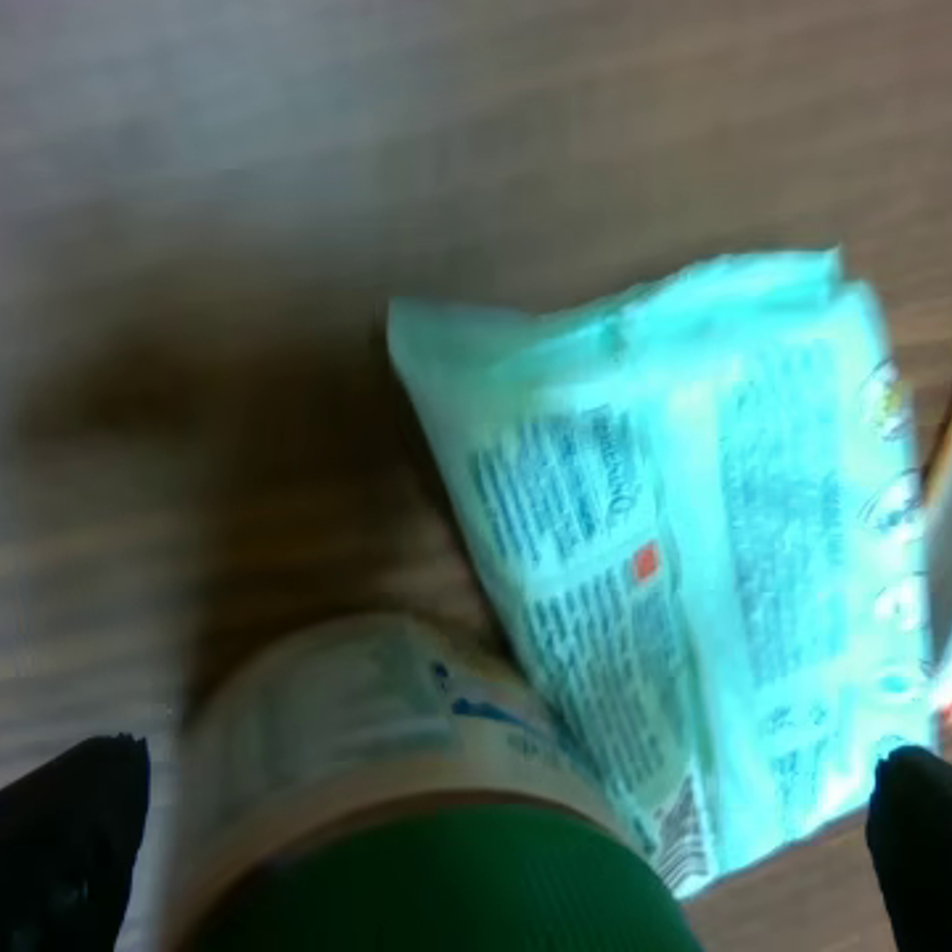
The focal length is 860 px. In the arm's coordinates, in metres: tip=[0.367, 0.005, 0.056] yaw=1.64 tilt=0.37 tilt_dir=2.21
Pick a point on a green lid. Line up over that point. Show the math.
Green lid: pixel (506, 876)
Where the gripper would land: (500, 766)
Error right in the image ≈ -0.003 m
Error up in the image ≈ -0.005 m
Image right, in the arm's axes = (cos(yaw), sin(yaw)) = (cos(1.64), sin(1.64)) = (-0.069, 0.998)
Image up, in the arm's axes = (-sin(yaw), cos(yaw)) = (-0.998, -0.069)
Move = error right × image right + error up × image up = -0.003 × (-0.069, 0.998) + (-0.005) × (-0.998, -0.069) = (0.005, -0.003) m
New position = tip + move = (0.367, 0.005) + (0.005, -0.003) = (0.372, 0.002) m
Length of the move = √(0.005² + (-0.003)²) = 0.006 m
Lined up before the move (within 0.02 m)? 0.006 < 0.02, so yes
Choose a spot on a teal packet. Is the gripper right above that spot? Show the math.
Teal packet: pixel (670, 435)
Where the gripper would land: (500, 766)
Error right in the image ≈ 0.035 m
Error up in the image ≈ 0.032 m
Image right, in the arm's axes = (cos(yaw), sin(yaw)) = (cos(1.64), sin(1.64)) = (-0.069, 0.998)
Image up, in the arm's axes = (-sin(yaw), cos(yaw)) = (-0.998, -0.069)
Move = error right × image right + error up × image up = 0.035 × (-0.069, 0.998) + 0.032 × (-0.998, -0.069) = (-0.034, 0.033) m
New position = tip + move = (0.367, 0.005) + (-0.034, 0.033) = (0.333, 0.038) m
Length of the move = √((-0.034)² + 0.033²) = 0.047 m
Lined up (within 0.02 m)? 0.047 ≥ 0.02, so no
